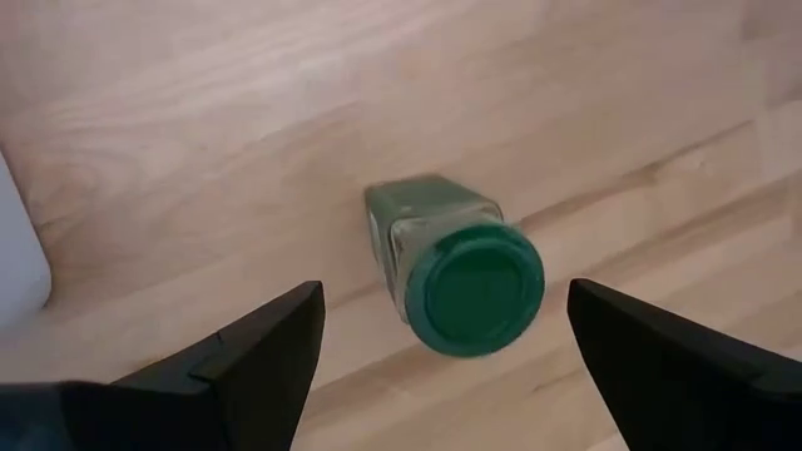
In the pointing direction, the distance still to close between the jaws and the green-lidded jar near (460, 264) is 0.4 inches.
